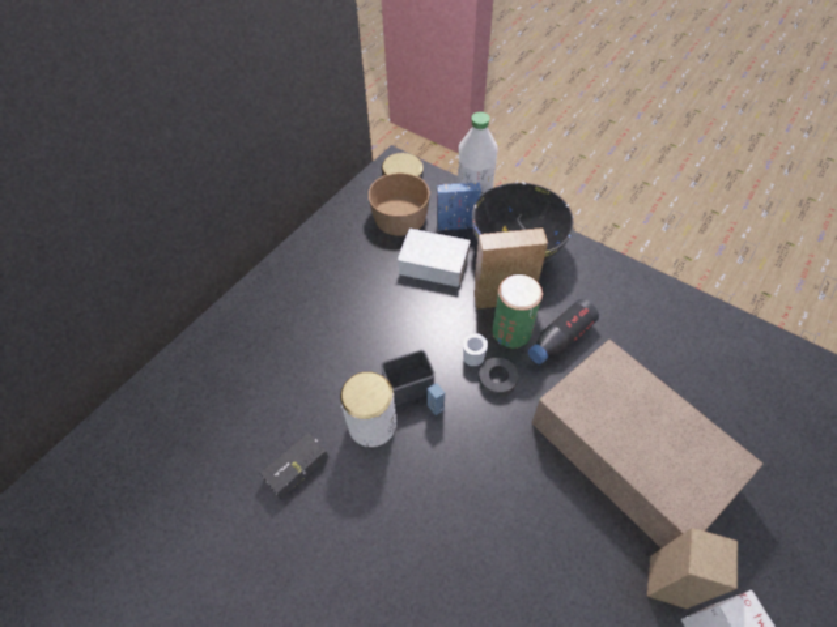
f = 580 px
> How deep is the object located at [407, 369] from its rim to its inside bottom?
roughly 2.0 inches
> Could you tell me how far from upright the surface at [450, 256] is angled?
roughly 90°
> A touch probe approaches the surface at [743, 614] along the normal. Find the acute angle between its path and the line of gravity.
roughly 0°
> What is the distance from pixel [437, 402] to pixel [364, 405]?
roughly 5.0 inches
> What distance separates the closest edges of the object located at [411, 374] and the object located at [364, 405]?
roughly 0.3 inches
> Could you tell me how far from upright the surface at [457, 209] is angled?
roughly 0°
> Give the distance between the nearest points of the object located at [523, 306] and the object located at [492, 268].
roughly 0.9 inches
